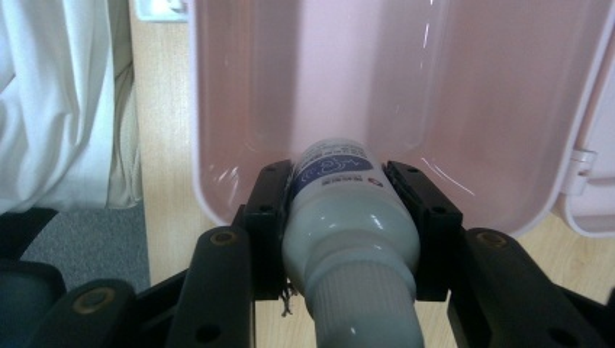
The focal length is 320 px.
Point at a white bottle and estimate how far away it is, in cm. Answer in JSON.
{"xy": [351, 248], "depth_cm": 6.2}
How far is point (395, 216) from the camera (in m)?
0.070
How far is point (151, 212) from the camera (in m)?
0.270
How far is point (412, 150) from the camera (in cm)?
26.1
